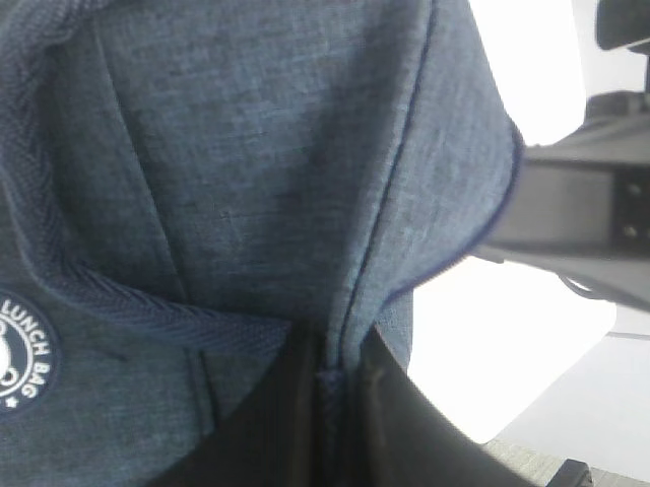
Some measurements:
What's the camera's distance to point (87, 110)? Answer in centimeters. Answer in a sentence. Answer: The z-distance from the camera to point (87, 110) is 13.3 cm.
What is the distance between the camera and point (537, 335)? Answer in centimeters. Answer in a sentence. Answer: The distance between the lens and point (537, 335) is 62.2 cm.
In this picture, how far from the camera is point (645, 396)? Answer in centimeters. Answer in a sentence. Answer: Point (645, 396) has a depth from the camera of 93.4 cm.
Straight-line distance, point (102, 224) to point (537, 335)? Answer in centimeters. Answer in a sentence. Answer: A string stretched from point (102, 224) to point (537, 335) would measure 59.7 cm.
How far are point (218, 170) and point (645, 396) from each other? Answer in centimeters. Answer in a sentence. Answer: The distance of point (218, 170) from point (645, 396) is about 106.6 cm.
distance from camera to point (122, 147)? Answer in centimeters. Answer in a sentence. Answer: Seen from the camera, point (122, 147) lies at a depth of 13.4 cm.
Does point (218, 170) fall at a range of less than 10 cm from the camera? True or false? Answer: False.
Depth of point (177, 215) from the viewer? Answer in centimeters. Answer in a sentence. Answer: Along the camera's viewing axis, point (177, 215) is 13.5 cm out.
